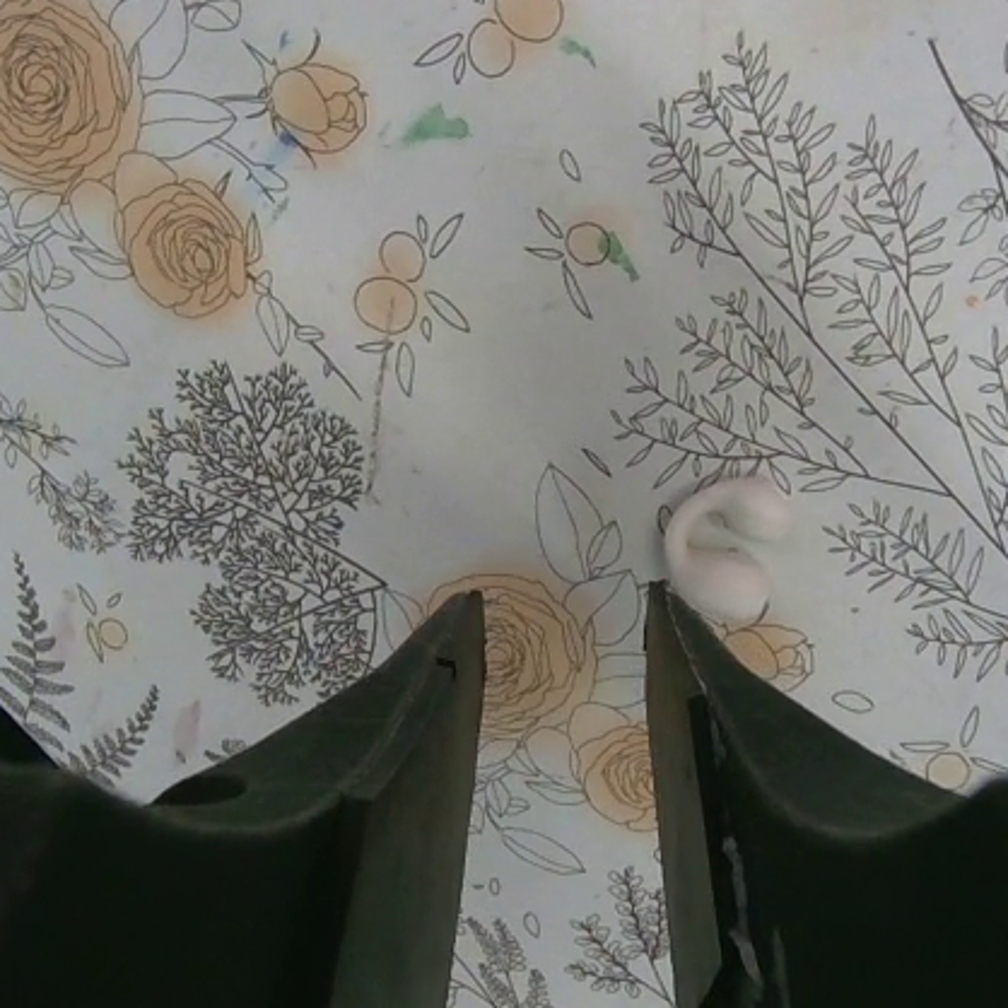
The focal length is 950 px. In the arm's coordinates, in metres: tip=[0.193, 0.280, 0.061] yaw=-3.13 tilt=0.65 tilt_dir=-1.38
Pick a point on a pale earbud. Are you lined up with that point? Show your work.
Pale earbud: at (724, 582)
Where the gripper would land if it went straight down: (597, 530)
Error right in the picture ~ 0.026 m
Error up in the picture ~ -0.010 m
Picture right, in the arm's axes = (cos(yaw), sin(yaw)) = (cos(-3.13), sin(-3.13)) = (-1.000, -0.012)
Picture up, in the arm's axes = (-sin(yaw), cos(yaw)) = (0.012, -1.000)
Move = error right * picture right + error up * picture up = 0.026 * (-1.000, -0.012) + (-0.010) * (0.012, -1.000) = (-0.026, 0.010) m
New position = tip + move = (0.193, 0.280) + (-0.026, 0.010) = (0.167, 0.290) m
Length of the move = sqrt((-0.026)**2 + 0.010**2) = 0.028 m
Lined up (within 0.02 m)? 0.028 >= 0.02, so no
